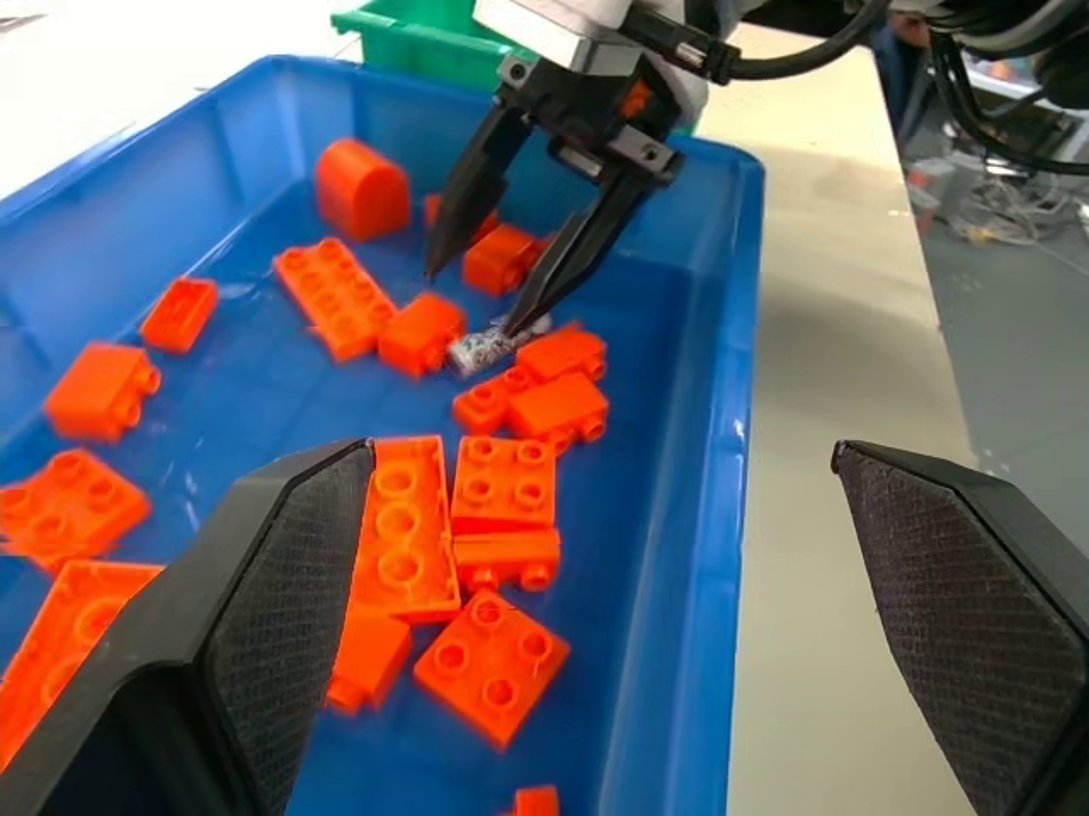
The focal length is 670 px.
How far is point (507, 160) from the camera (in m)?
0.266
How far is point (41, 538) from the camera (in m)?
0.180
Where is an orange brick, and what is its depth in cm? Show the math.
Location: (494, 662)
Edges: (456, 711), (525, 614)
Apparent size = sqrt((525 - 456)**2 + (711 - 614)**2) = 119 px
Actual size ~ 3.0 cm
Distance = focal length * actual size / apparent size = 670 * 3.0 / 119 = 16.9 cm
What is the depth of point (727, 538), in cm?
15.2
